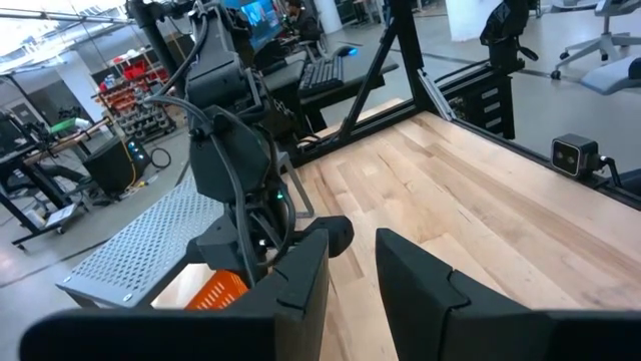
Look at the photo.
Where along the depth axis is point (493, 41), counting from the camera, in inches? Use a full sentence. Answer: Point (493, 41) has a depth from the camera of 30.7 inches.
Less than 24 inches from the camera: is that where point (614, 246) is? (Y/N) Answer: Y
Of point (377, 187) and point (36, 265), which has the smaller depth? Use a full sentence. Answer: Of point (377, 187) and point (36, 265), the shallower in depth is point (377, 187).
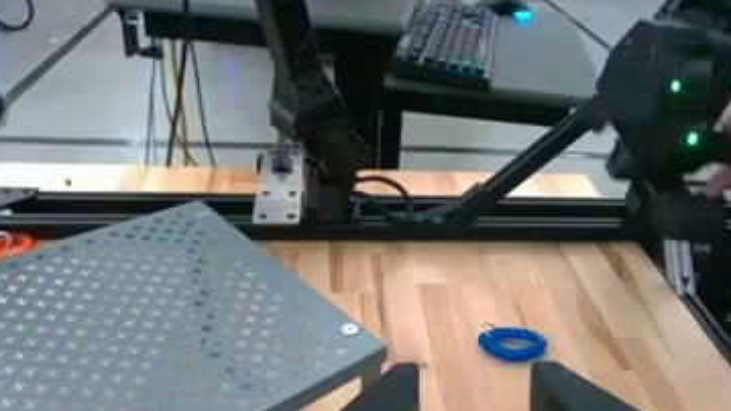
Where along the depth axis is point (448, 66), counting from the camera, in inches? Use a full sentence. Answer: Point (448, 66) has a depth from the camera of 38.4 inches.
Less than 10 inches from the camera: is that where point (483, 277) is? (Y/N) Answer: N
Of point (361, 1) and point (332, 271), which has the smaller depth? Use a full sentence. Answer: Of point (361, 1) and point (332, 271), the shallower in depth is point (332, 271).
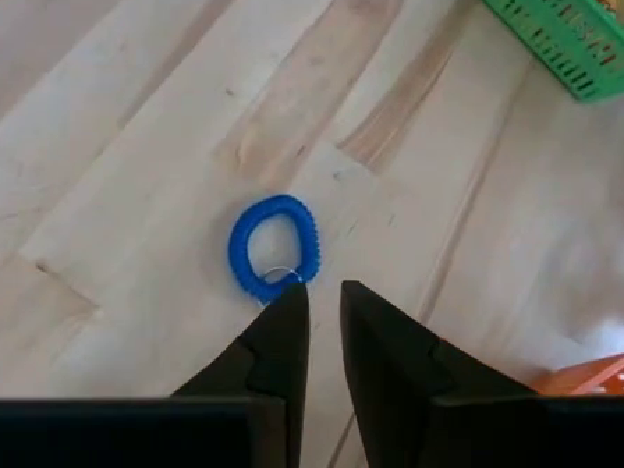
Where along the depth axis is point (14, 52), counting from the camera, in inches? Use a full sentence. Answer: Point (14, 52) has a depth from the camera of 8.6 inches.
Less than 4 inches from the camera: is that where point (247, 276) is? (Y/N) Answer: N
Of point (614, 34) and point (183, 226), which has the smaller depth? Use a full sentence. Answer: Of point (614, 34) and point (183, 226), the shallower in depth is point (183, 226).
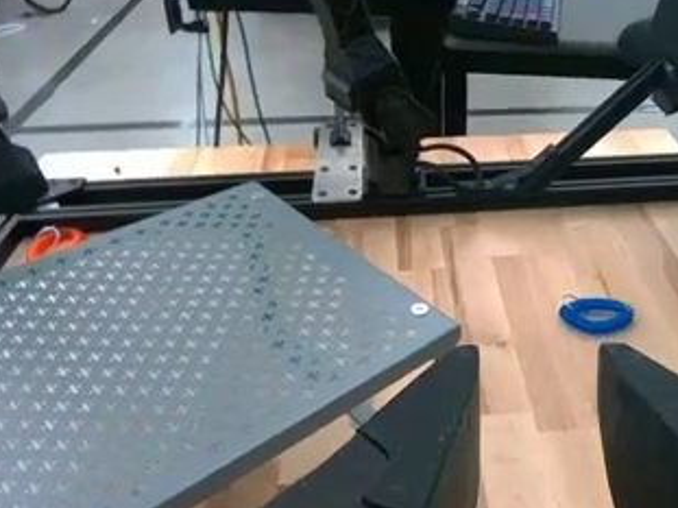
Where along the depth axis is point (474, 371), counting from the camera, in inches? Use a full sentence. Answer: Point (474, 371) has a depth from the camera of 3.7 inches.
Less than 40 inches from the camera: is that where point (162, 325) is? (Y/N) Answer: Y
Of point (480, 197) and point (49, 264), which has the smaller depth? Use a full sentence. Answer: Of point (480, 197) and point (49, 264), the shallower in depth is point (49, 264).
